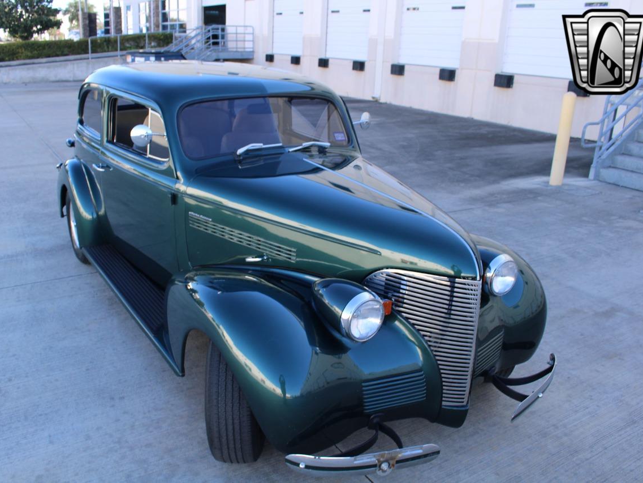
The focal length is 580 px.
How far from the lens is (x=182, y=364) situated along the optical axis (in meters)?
3.03

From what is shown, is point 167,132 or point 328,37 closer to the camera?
point 167,132

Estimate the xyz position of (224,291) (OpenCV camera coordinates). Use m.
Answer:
(-0.46, 0.24, 2.77)

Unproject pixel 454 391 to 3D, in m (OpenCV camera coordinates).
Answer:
(0.62, 0.70, 2.74)

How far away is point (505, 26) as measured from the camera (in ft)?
43.1

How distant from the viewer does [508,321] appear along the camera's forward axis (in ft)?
10.1

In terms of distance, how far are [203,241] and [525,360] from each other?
196 cm

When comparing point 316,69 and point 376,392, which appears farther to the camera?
point 316,69

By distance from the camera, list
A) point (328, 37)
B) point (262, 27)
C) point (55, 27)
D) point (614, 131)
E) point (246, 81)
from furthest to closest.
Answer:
point (55, 27) > point (262, 27) > point (328, 37) > point (614, 131) > point (246, 81)

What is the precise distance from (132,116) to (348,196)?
198 cm

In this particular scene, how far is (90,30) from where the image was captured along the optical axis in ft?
124

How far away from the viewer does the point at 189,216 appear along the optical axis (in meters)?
3.48

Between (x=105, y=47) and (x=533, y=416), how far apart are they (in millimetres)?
30117

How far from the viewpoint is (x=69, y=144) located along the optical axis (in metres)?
5.37

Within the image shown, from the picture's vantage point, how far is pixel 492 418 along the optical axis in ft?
10.7

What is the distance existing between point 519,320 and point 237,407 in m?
1.56

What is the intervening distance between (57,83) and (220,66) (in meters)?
22.4

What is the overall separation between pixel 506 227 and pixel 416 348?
415 cm

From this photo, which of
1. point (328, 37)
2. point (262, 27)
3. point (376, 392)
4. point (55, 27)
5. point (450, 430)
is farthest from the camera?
point (55, 27)

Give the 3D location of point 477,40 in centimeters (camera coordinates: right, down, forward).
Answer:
(364, -469, 1374)

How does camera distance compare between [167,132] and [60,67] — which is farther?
[60,67]

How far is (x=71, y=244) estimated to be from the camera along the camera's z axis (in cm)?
564

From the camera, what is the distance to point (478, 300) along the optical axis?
2.73m
